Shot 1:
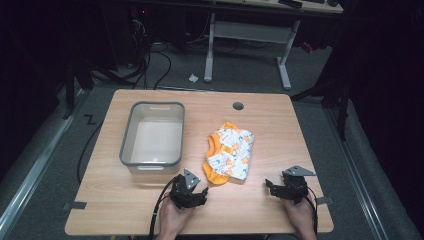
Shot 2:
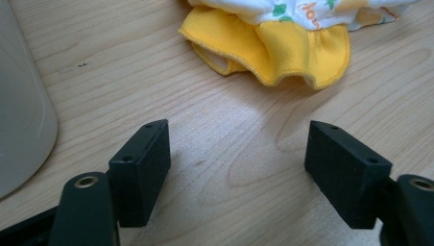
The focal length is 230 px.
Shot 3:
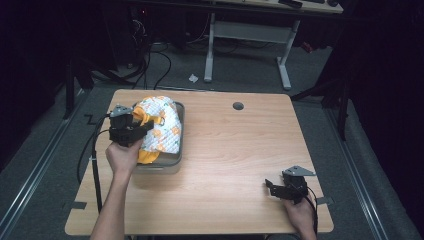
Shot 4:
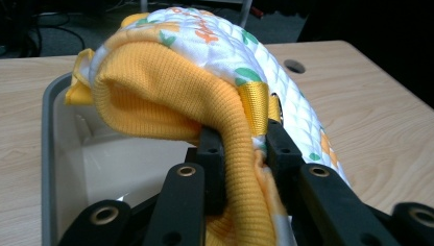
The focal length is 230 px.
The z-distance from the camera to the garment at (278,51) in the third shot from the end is 11 centimeters.
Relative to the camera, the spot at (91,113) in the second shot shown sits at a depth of 12 centimeters.
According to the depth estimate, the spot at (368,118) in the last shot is 42 centimeters from the camera.
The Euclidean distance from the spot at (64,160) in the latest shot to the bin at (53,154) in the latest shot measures 2 centimeters.
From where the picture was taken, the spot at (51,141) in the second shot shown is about 11 centimeters away.
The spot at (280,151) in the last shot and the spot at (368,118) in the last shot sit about 43 centimeters from each other.
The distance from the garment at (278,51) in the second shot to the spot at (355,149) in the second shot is 6 centimeters.
